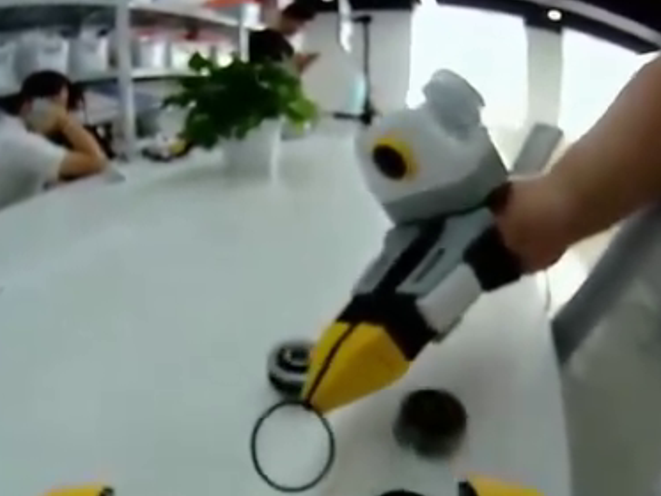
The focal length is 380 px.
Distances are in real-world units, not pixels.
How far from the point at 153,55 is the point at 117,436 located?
2.895m

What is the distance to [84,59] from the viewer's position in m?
1.736

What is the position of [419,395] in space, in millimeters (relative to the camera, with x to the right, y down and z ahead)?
(54, 85, 206)

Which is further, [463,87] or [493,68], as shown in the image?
[493,68]

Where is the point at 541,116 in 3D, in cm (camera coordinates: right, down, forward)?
(288.4, -189.8, 435.6)

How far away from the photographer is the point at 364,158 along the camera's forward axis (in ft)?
0.711

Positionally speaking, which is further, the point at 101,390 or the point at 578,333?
the point at 578,333

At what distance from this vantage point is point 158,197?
2.280ft

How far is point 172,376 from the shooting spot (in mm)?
237

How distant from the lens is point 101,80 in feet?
6.682

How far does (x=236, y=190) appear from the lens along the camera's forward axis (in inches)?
28.72

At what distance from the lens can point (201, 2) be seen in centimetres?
318.5

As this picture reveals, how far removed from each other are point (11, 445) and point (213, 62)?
881 mm

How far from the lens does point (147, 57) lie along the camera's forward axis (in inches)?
89.86

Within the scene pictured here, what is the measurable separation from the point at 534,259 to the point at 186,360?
0.827 ft

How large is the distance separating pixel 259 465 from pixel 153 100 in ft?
10.508

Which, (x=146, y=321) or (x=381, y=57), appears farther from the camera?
(x=381, y=57)

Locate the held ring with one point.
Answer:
(289, 447)
